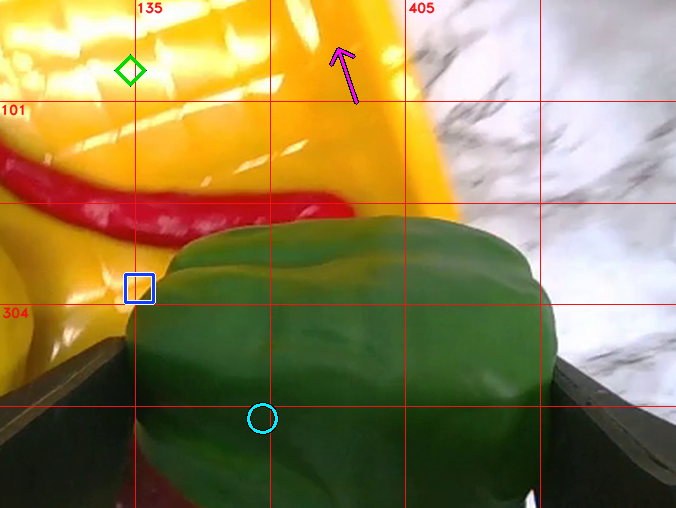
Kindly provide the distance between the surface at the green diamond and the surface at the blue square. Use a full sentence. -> The 3D distance between the surface at the green diamond and the surface at the blue square comes to 8.1 cm.
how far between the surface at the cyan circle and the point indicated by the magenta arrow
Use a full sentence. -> A straight line from the surface at the cyan circle to the point indicated by the magenta arrow would be 16.0 cm long.
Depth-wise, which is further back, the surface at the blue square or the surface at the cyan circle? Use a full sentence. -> Of the surface at the blue square and the surface at the cyan circle, the camera is farther from the surface at the blue square.
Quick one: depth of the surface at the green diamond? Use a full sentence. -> From the viewpoint of this photo, the surface at the green diamond is 25.1 cm away.
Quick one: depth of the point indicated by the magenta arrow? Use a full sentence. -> The distance between the lens and the point indicated by the magenta arrow is 24.4 cm.
